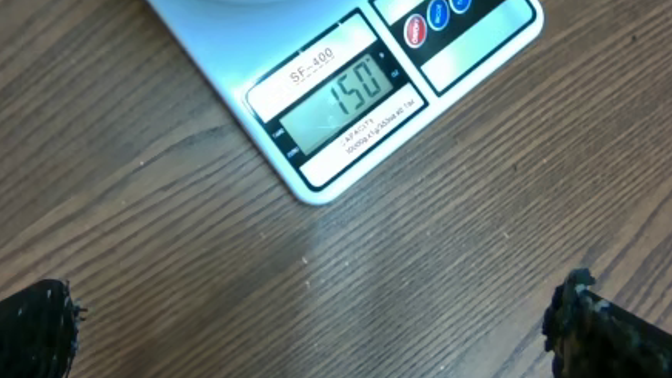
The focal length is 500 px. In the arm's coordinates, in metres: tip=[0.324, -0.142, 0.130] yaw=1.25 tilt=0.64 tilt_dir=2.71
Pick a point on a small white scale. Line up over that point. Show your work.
Small white scale: at (339, 53)
Where the gripper would land: (291, 258)
Offset right in the image ≈ 0.019 m
Offset up in the image ≈ 0.092 m
Image right, in the arm's axes = (cos(yaw), sin(yaw)) = (cos(1.25), sin(1.25)) = (0.315, 0.949)
Image up, in the arm's axes = (-sin(yaw), cos(yaw)) = (-0.949, 0.315)
Move = offset right × image right + offset up × image up = 0.019 × (0.315, 0.949) + 0.092 × (-0.949, 0.315) = (-0.081, 0.047) m
Target = tip + move = (0.324, -0.142) + (-0.081, 0.047) = (0.243, -0.095) m
Distance to move = √((-0.081)² + 0.047²) = 0.094 m
Already lined up (within 0.02 m)? 0.094 ≥ 0.02, so no
